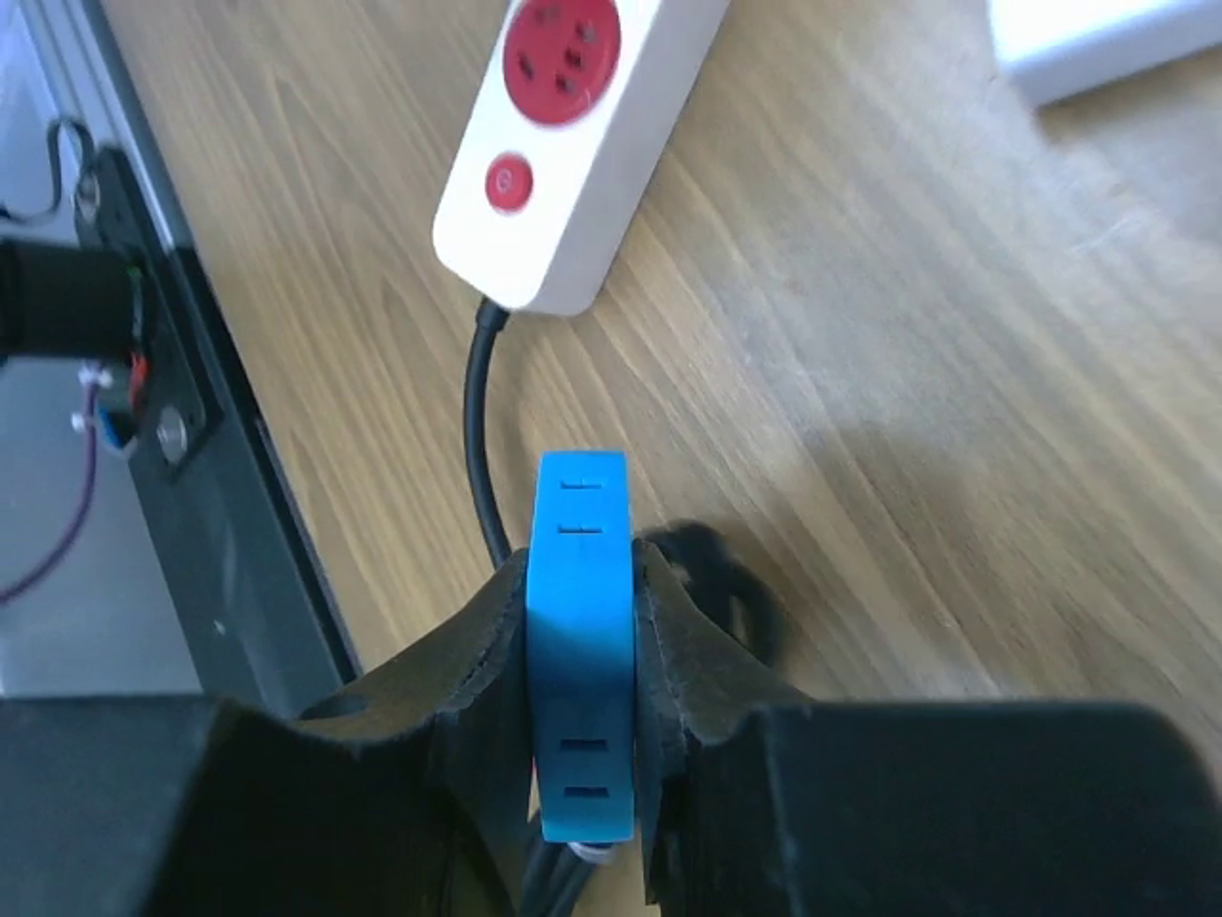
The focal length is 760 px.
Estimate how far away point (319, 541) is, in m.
0.334
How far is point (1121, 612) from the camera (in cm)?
15.0
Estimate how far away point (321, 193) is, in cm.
31.4
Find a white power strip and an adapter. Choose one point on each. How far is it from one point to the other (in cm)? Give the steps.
White power strip: at (1062, 48), depth ≈ 12.7 cm
Adapter: at (592, 77), depth ≈ 18.3 cm
Difference across the image ≈ 8.5 cm
Depth difference = 18.3 - 12.7 = 5.6 cm
Distance = √(difference across the image² + depth difference²) = √(8.5² + 5.6²) = 10.2 cm
